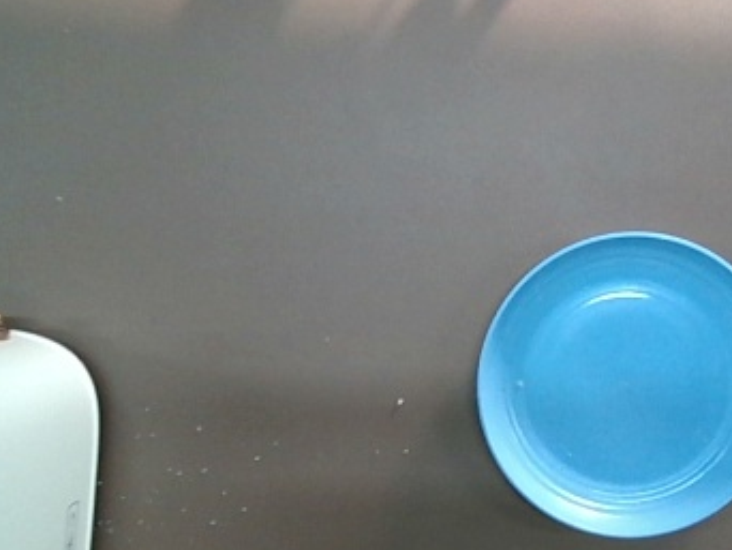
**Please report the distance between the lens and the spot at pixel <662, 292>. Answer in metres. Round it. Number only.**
0.52

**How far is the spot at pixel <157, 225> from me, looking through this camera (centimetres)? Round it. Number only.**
57

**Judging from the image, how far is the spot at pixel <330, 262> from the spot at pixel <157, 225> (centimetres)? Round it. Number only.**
12

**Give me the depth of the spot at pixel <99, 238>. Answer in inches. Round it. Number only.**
22

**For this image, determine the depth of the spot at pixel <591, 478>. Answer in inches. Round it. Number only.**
21

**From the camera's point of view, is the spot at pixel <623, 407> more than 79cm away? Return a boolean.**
false

